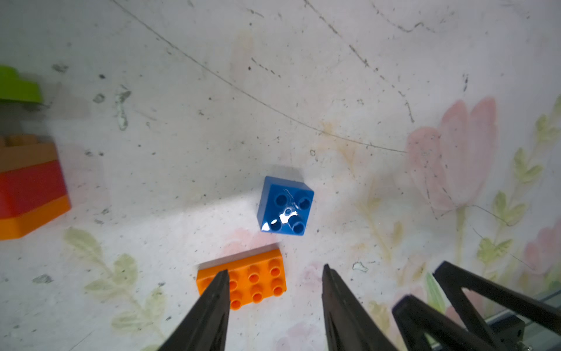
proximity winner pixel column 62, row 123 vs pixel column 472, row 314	pixel column 62, row 123
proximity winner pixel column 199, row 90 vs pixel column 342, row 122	pixel column 199, row 90
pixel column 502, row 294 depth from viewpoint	131 mm
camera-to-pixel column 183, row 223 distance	137 mm
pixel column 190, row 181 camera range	132 mm
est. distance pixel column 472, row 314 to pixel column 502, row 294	24 mm
